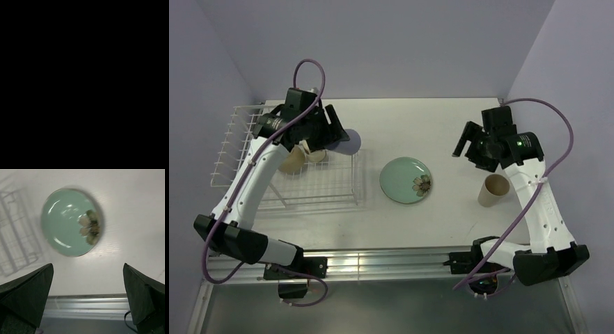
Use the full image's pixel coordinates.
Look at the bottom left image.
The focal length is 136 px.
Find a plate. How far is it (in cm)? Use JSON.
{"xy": [71, 222], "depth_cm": 41.0}
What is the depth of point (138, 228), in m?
0.357
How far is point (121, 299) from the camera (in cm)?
43.9
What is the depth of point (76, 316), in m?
0.533
